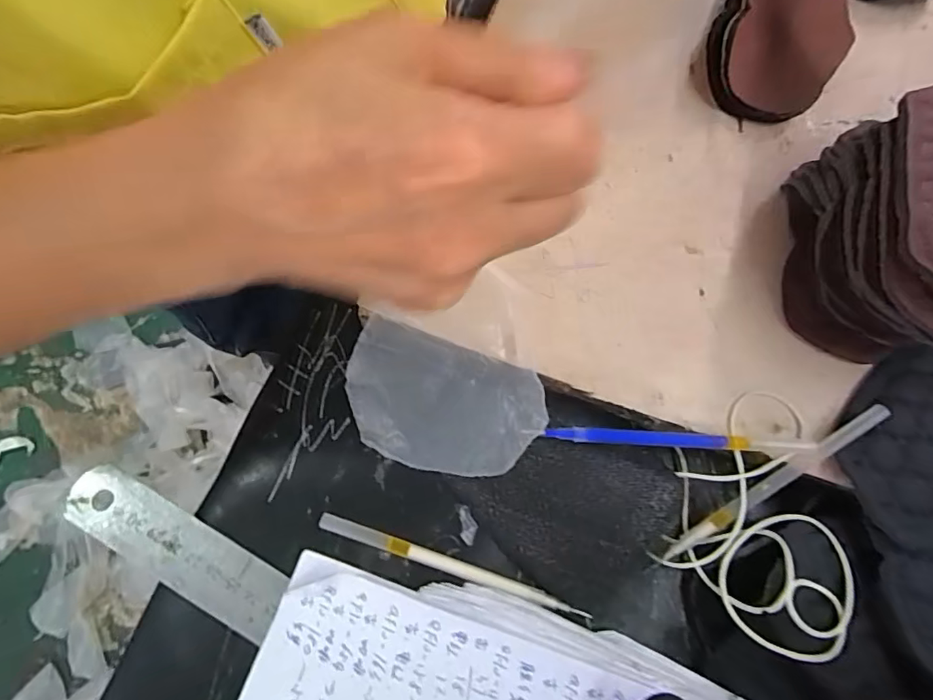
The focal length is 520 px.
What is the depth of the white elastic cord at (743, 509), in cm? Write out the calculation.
Opposite edges: (691, 569), (882, 405)
Physical size ≈ 11.0 cm
Size in the image = √((882 - 691)² + (569 - 405)²) = 252 px
Depth = focal length · physical size / size in the image = 520 · 11.0 / 252 = 22.7 cm
